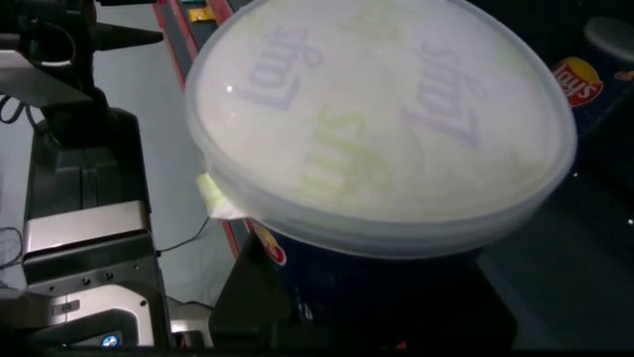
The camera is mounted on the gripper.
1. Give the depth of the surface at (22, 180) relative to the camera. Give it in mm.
1271 millimetres
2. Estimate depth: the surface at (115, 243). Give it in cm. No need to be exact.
43 centimetres
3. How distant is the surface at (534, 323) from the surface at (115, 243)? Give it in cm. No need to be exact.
50 centimetres
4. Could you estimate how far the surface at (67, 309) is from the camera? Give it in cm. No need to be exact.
38 centimetres
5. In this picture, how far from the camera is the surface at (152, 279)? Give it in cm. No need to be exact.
43 centimetres
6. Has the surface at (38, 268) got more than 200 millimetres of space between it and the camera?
yes
